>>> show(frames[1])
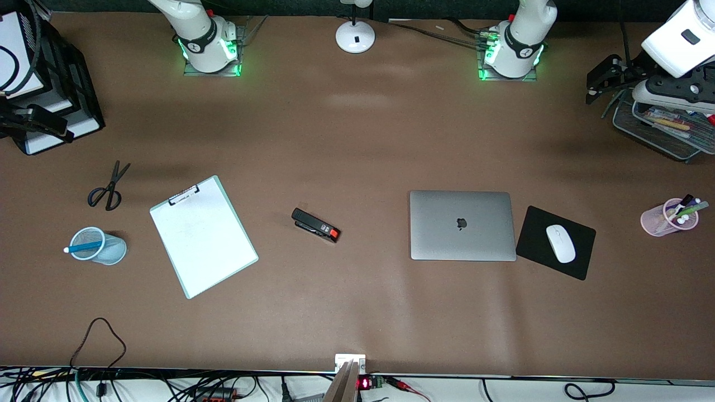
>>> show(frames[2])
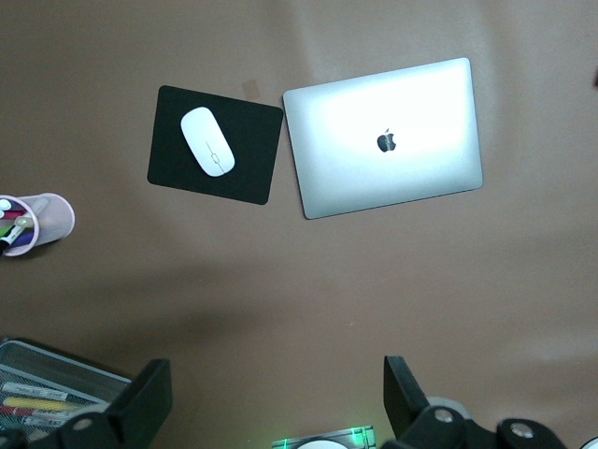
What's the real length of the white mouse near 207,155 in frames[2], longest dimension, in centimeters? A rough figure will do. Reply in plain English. Maybe 11 centimeters.
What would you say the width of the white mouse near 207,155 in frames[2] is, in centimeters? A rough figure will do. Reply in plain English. Maybe 6 centimeters.
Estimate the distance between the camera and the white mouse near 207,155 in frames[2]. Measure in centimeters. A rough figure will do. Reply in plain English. The camera is 58 centimeters from the white mouse near 207,155 in frames[2].
